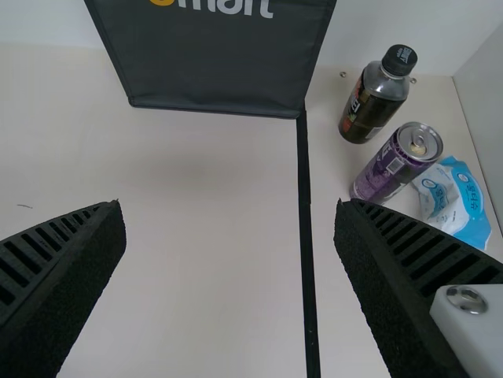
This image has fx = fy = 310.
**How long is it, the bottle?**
0.162 m

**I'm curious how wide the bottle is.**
0.070 m

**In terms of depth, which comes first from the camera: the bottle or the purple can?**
the purple can

